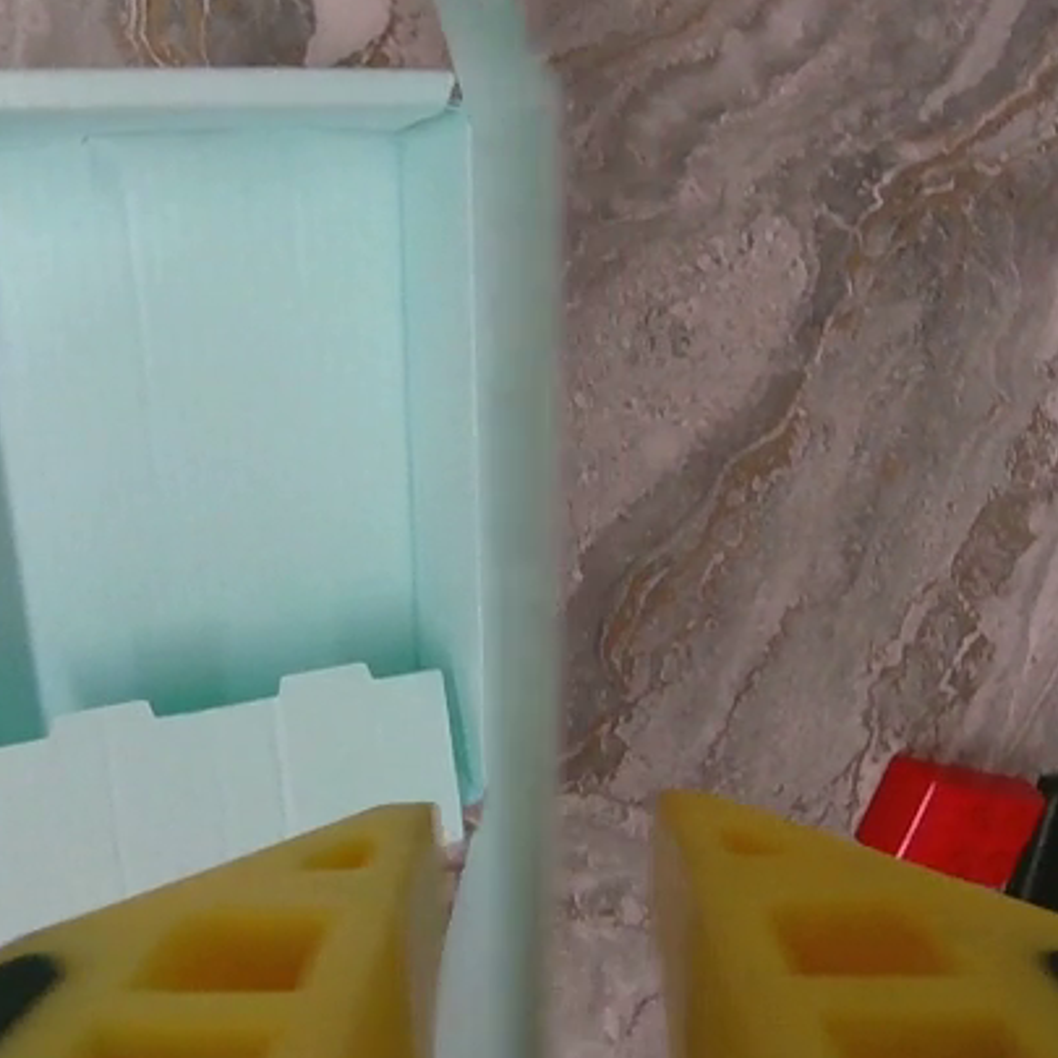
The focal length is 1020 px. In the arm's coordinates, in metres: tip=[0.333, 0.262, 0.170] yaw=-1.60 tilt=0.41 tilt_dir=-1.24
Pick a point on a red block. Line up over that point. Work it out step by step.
Red block: at (957, 821)
Where the gripper would land: (279, 428)
Offset right in the image ~ 0.193 m
Offset up in the image ~ -0.146 m
Image right, in the arm's axes = (cos(yaw), sin(yaw)) = (cos(-1.60), sin(-1.60)) = (-0.029, -1.000)
Image up, in the arm's axes = (-sin(yaw), cos(yaw)) = (1.000, -0.029)
Move = offset right * image right + offset up * image up = 0.193 * (-0.029, -1.000) + (-0.146) * (1.000, -0.029) = (-0.152, -0.189) m
Target = tip + move = (0.333, 0.262) + (-0.152, -0.189) = (0.181, 0.073) m
Length of the move = sqrt((-0.152)**2 + (-0.189)**2) = 0.243 m
Lined up before moving (within 0.02 m)? 0.243 >= 0.02, so no
